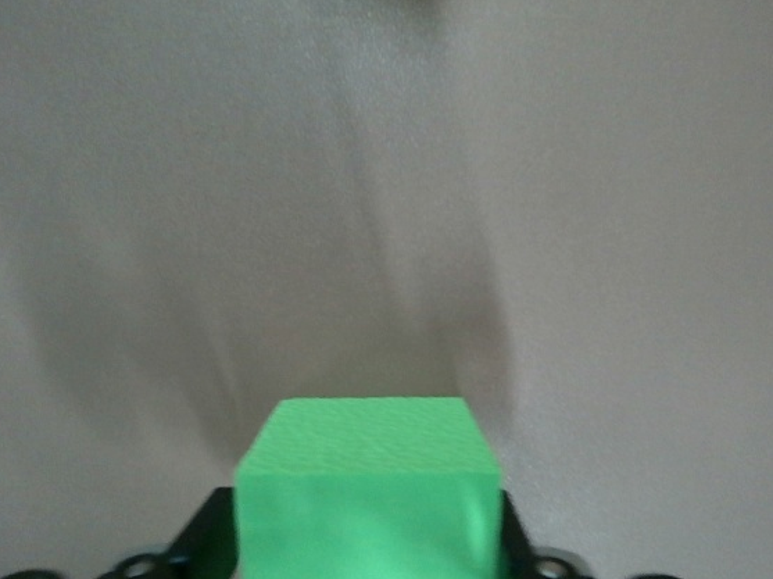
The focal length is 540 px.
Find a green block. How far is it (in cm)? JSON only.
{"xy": [369, 497], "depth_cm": 11.4}
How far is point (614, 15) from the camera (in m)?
0.162
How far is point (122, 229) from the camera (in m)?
0.167
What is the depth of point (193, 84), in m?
0.161
